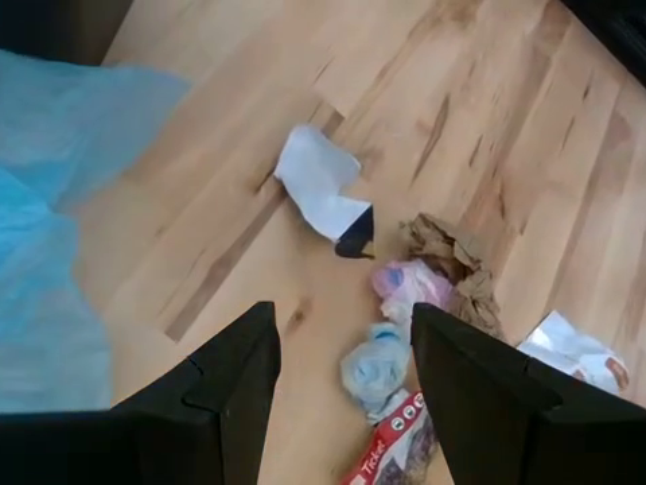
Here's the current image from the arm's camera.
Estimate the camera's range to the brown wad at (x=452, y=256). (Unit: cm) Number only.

30.3

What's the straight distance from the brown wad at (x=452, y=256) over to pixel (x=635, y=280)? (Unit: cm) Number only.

24.1

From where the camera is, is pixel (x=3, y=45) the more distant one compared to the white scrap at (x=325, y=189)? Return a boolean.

false

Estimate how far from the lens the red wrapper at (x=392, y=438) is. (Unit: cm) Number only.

26.5

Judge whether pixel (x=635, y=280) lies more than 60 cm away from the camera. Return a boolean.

false

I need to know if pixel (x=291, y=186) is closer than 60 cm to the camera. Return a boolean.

true

